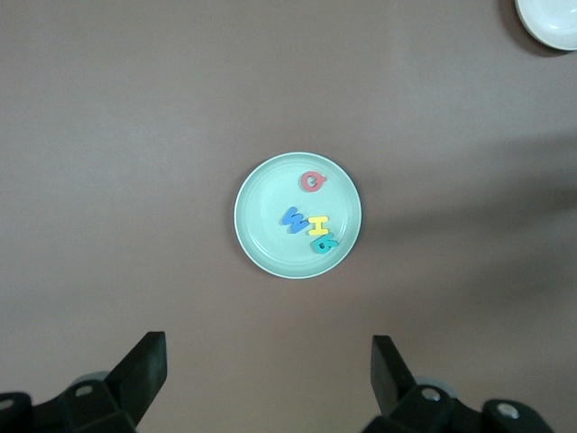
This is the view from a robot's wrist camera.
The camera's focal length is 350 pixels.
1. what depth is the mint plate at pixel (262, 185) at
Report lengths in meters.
The distance between the lens and the mint plate at pixel (262, 185) is 0.551 m.
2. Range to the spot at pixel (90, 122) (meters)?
Along the camera's viewing axis, the spot at pixel (90, 122) is 0.521 m out.
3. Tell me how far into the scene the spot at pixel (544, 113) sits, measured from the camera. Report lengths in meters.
From the viewpoint of this photo, the spot at pixel (544, 113) is 0.582 m away.
